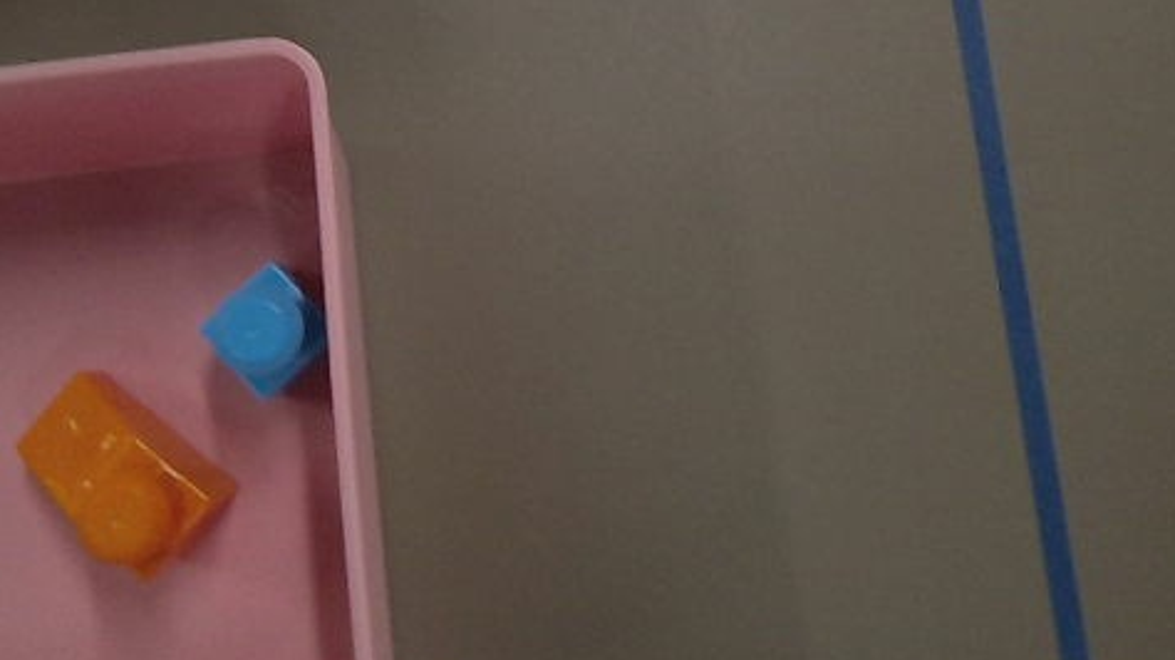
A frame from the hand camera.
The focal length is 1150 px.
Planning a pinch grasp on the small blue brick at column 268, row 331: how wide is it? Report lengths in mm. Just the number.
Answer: 29
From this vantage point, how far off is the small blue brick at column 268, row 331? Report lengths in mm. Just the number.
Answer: 334
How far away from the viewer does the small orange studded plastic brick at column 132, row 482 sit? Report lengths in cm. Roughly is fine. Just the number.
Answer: 33
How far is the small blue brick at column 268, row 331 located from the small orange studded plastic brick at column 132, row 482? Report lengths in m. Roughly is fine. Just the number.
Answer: 0.06
